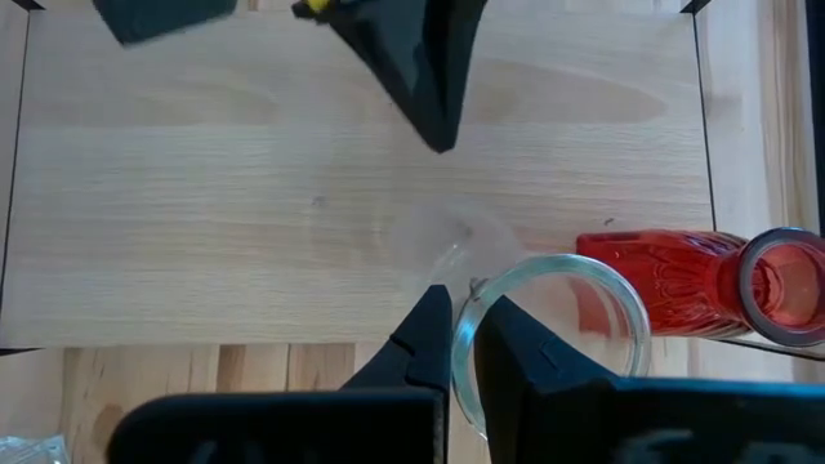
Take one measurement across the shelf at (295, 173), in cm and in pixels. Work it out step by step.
Actual size ≈ 40.0 cm
Endpoints: (16, 173), (704, 173)
Apparent size = 704 - 16 = 688 px
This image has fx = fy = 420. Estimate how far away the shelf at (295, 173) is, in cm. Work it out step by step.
Depth = focal length * actual size / apparent size = 420 * 40.0 / 688 = 24.4 cm
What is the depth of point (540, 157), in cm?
24.8
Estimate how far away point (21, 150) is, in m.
0.237
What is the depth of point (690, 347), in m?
0.283
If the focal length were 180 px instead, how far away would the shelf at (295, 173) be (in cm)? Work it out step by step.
Depth = focal length * actual size / apparent size = 180 * 40.0 / 688 = 10.5 cm
